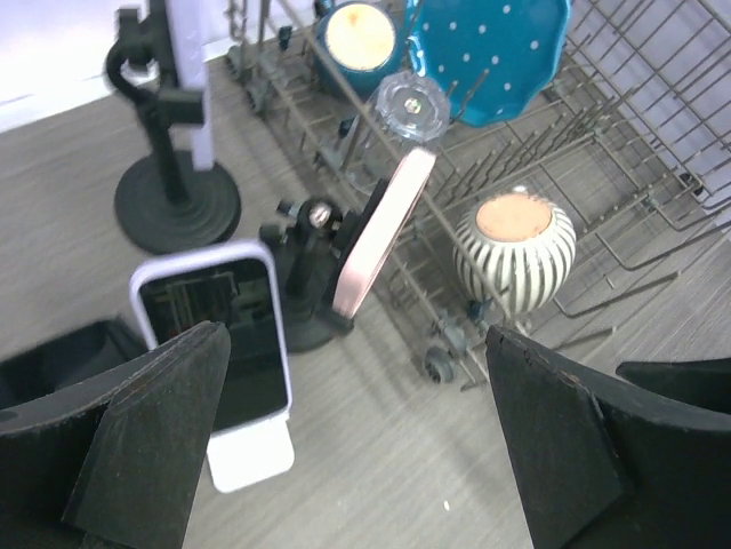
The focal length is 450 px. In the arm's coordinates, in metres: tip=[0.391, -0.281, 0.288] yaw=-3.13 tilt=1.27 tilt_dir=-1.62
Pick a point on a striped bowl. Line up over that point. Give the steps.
Striped bowl: at (516, 235)
Where the gripper would land: (294, 410)
Offset right in the picture ~ 0.152 m
Offset up in the picture ~ 0.120 m
Picture right, in the arm's axes = (cos(yaw), sin(yaw)) = (cos(-3.13), sin(-3.13)) = (-1.000, -0.012)
Picture up, in the arm's axes = (-sin(yaw), cos(yaw)) = (0.012, -1.000)
Move = offset right * picture right + offset up * picture up = 0.152 * (-1.000, -0.012) + 0.120 * (0.012, -1.000) = (-0.151, -0.122) m
Target = tip + move = (0.391, -0.281) + (-0.151, -0.122) = (0.240, -0.403) m
Length of the move = sqrt((-0.151)**2 + (-0.122)**2) = 0.194 m
Already lined up (within 0.02 m)? 0.194 >= 0.02, so no
